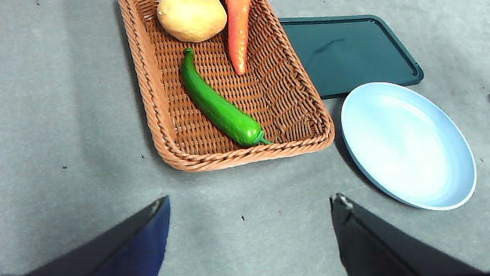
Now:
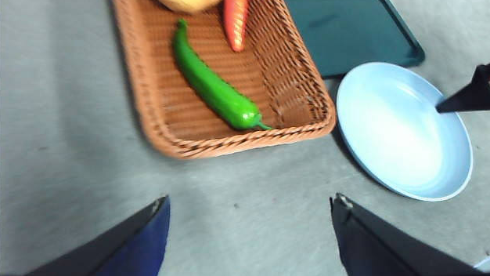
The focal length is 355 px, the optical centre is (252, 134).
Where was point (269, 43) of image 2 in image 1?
[270, 66]
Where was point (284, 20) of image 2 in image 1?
[283, 45]
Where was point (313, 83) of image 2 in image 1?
[312, 101]
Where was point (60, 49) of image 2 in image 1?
[80, 78]
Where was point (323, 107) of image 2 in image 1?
[322, 122]
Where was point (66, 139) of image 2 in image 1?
[85, 159]
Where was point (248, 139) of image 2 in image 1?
[251, 152]
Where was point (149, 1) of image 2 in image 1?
[159, 34]
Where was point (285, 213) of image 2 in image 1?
[290, 224]
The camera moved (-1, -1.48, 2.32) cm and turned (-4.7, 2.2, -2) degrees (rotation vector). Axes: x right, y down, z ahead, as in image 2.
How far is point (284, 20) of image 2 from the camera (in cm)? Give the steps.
In image 1: (283, 45)
Lens distortion: small
Corrected for the turn = (283, 45) rotated by (4.7, -2.2, 2) degrees = (274, 15)
Disparity in x = 274 − 284 = -10 px
Pixels from centre = 274 − 252 = 22 px
Depth = (focal length × move right − pixels from centre × move ahead) ÷ disparity = (355 × (-1) − 22 × 2.32) ÷ (-10) = (-355 − 51.04) ÷ (-10) = -406.04 ÷ (-10) = 40.6 cm
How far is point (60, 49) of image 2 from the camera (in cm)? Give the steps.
In image 1: (80, 78)
Lens distortion: small
Corrected for the turn = (80, 78) rotated by (4.7, -2.2, 2) degrees = (62, 40)
Disparity in y = 40 − 49 = -9 px, too small to triangulate
Estimated depth ≈ 36.7 cm
